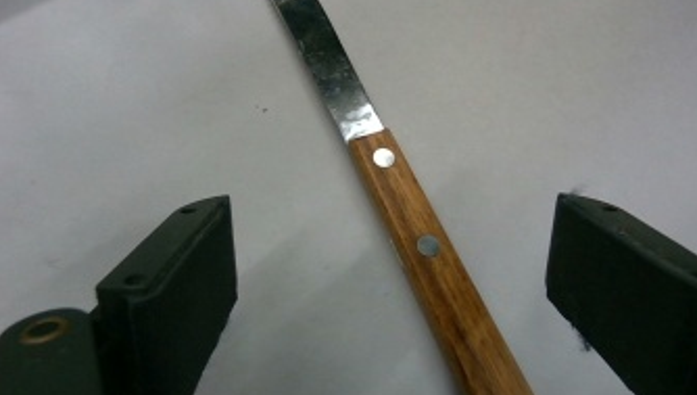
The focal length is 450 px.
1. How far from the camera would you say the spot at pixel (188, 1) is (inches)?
6.0 in
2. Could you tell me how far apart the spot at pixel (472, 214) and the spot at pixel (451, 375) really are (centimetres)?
4.6 cm
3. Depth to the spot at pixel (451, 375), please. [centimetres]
11.8 cm
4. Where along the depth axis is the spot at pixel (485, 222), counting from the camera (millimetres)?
135 mm
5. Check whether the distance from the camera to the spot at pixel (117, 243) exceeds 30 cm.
nope
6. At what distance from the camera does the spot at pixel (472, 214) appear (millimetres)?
136 mm
